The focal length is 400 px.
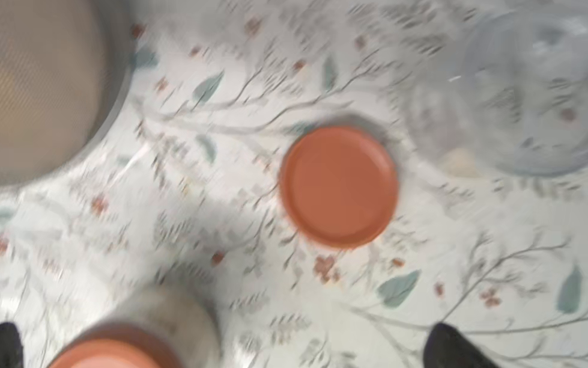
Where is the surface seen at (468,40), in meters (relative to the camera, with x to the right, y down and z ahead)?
(0.129, -0.103, 0.320)

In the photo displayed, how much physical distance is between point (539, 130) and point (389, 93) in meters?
0.10

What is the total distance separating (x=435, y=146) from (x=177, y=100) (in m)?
0.20

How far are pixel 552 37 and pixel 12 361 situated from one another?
1.218ft

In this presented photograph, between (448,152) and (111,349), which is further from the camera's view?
(448,152)

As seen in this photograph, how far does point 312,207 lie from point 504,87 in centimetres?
16.6

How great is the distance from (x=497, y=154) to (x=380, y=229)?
0.336 ft

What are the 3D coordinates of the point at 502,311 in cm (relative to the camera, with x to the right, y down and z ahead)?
(13.7, 7.6, 31.8)

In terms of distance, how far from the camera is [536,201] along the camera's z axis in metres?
0.32

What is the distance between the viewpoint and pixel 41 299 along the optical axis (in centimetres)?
30.3

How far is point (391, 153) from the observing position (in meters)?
0.32

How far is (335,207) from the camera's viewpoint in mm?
299

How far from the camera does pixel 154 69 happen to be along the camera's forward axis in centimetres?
30.9

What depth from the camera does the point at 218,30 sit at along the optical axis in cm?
31.2

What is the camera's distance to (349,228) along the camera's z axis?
30.0 centimetres

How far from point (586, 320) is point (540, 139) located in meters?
0.11

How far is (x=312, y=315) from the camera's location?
314mm

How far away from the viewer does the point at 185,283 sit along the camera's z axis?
30.9 centimetres

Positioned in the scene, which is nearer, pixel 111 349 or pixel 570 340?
pixel 111 349

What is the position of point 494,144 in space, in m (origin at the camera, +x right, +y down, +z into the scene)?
(0.141, -0.030, 0.320)
